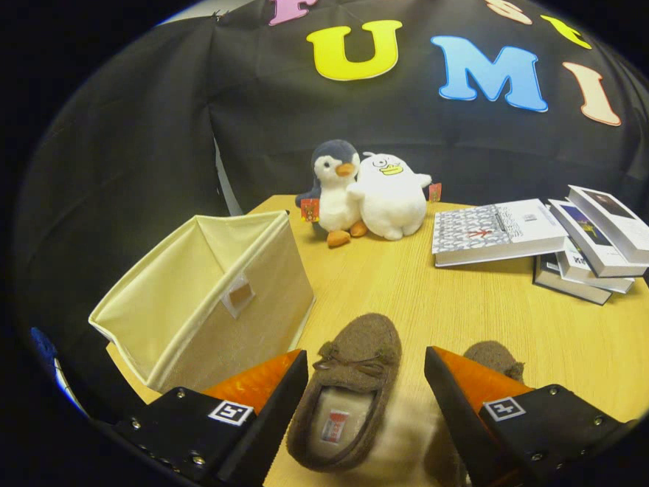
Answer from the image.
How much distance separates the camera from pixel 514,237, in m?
approximately 0.303 m
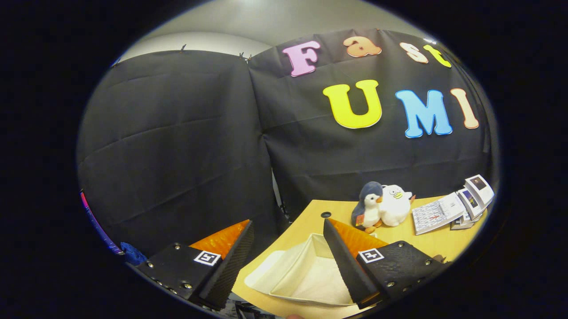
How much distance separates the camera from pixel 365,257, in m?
approximately 0.061 m
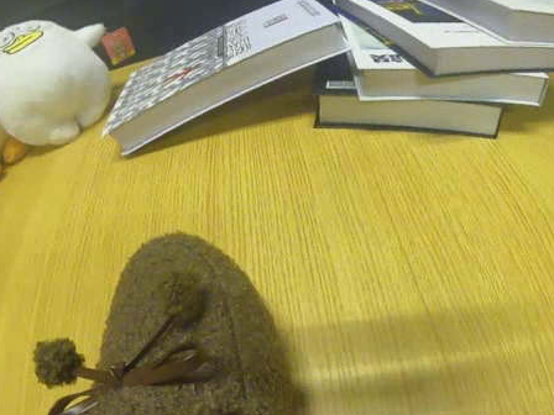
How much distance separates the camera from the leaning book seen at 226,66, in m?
approximately 0.334 m
